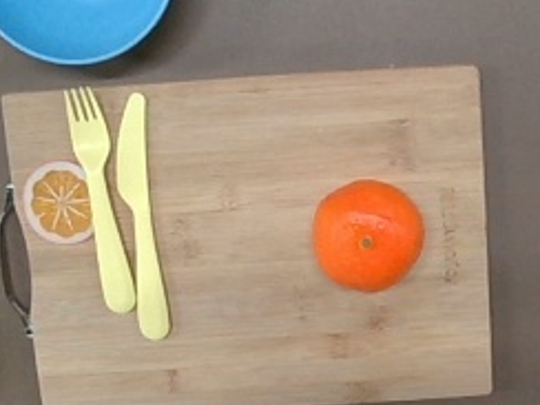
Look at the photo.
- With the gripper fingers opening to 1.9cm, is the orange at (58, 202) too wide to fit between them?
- yes
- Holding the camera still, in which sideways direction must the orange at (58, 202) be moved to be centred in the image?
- right
